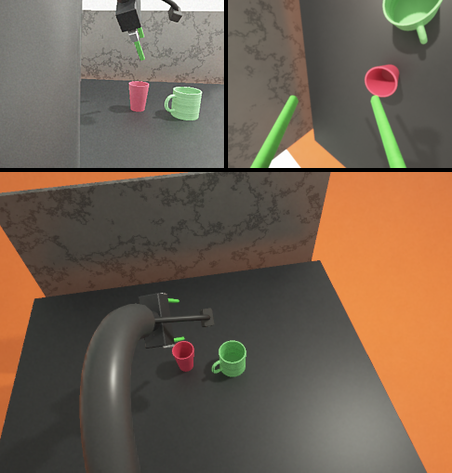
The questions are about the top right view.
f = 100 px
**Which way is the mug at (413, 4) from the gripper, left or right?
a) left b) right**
b

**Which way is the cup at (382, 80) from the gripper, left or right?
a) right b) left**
a

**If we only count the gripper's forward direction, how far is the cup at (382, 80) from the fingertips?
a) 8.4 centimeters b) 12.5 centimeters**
b

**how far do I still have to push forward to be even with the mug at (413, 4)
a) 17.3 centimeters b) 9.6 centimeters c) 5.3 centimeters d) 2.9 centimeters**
a

